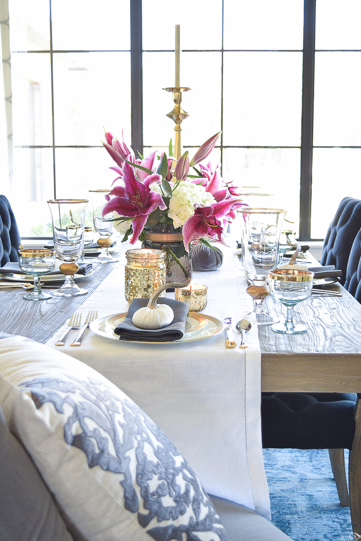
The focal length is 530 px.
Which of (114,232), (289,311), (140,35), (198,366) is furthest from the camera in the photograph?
(140,35)

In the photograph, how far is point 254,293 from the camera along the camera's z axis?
48.1 inches

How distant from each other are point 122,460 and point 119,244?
1978mm

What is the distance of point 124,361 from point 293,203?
316 cm

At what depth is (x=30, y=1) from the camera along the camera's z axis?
12.3ft

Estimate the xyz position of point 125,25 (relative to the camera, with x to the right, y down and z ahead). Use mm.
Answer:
(-392, -1743, 3779)

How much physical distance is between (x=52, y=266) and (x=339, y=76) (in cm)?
307

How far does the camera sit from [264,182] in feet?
12.8

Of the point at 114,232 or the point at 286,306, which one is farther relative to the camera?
the point at 114,232

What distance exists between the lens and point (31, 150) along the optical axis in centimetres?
395

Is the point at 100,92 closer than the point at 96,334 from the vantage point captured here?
No

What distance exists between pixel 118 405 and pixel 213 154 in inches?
136

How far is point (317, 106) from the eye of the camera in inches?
149

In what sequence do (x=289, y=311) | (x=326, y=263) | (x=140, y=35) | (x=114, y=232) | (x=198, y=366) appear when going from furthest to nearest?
(x=140, y=35), (x=326, y=263), (x=114, y=232), (x=289, y=311), (x=198, y=366)

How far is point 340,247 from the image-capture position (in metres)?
2.35

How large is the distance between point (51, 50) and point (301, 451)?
10.6ft

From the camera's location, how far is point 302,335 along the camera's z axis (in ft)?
3.58

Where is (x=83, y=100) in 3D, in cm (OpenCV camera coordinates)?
(-71, -125, 390)

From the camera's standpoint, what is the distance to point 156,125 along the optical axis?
3880 mm

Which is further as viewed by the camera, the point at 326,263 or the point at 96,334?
the point at 326,263

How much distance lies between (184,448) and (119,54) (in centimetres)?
345

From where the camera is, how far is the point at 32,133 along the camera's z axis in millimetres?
3934

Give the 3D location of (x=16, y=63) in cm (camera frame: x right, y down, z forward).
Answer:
(-115, -145, 372)
